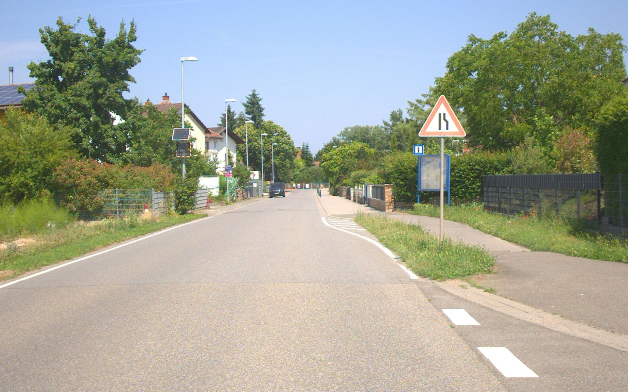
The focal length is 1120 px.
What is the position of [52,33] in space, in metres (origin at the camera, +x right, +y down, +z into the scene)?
(-13.02, -7.89, 56.14)

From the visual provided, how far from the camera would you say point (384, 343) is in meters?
10.5

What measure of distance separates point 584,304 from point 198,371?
621 centimetres

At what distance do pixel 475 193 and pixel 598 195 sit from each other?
18.0 m

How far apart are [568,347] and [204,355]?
3326mm

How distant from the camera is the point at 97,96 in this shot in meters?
54.8

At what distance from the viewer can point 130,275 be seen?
18.2 meters

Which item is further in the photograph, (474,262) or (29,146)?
(29,146)

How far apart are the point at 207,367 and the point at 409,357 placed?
178 centimetres

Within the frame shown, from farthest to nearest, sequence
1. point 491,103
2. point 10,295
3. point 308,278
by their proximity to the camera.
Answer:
1. point 491,103
2. point 308,278
3. point 10,295

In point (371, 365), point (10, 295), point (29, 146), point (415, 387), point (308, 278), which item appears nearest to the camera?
point (415, 387)

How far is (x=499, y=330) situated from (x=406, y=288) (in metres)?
4.22

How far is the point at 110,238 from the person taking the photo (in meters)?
29.1

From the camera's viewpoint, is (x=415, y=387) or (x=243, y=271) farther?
(x=243, y=271)

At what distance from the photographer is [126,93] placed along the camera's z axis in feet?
183

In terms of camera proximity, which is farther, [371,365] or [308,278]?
[308,278]

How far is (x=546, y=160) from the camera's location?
41.2 meters

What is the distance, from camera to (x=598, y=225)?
95.3 ft

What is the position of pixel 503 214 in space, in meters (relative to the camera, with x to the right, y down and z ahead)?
(7.20, 0.84, 42.19)

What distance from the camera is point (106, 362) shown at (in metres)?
9.35

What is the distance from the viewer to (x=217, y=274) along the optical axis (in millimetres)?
17663

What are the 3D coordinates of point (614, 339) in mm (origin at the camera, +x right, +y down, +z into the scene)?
(2918, 1417, 10805)

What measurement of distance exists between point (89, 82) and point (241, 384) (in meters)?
48.0
